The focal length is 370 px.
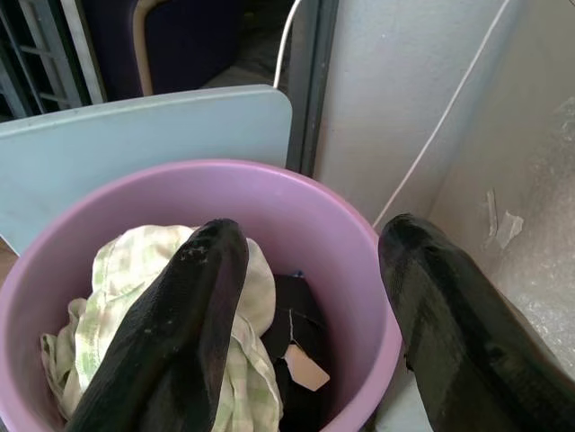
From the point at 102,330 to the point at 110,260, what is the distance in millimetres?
56

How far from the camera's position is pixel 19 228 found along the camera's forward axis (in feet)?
1.24

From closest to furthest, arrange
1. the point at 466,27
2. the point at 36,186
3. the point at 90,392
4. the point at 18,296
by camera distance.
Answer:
the point at 90,392 < the point at 18,296 < the point at 36,186 < the point at 466,27

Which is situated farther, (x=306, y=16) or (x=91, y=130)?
(x=306, y=16)

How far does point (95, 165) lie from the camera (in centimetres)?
38.5

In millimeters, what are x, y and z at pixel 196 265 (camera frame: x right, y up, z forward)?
(-19, -10, 71)

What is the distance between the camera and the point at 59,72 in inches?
39.18

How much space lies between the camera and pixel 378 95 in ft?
2.67

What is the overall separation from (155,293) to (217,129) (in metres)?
0.39

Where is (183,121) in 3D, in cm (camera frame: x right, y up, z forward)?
(-12.3, 10.8, 41.2)

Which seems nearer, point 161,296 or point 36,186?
point 161,296

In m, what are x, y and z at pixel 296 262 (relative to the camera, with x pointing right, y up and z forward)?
(0.004, -0.055, 0.438)

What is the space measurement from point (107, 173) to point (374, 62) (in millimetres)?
601

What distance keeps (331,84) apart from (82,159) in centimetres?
59.4

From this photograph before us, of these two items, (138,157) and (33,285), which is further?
(138,157)

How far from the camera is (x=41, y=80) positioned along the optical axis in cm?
108.7

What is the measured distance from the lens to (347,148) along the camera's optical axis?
2.992ft

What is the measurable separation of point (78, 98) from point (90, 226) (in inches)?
34.84

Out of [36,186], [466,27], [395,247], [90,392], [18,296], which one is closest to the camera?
[90,392]

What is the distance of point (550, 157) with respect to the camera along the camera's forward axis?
35.9cm

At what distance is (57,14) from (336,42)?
75.6 centimetres

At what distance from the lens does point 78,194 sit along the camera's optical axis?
1.283ft

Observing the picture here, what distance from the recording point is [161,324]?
0.06 m
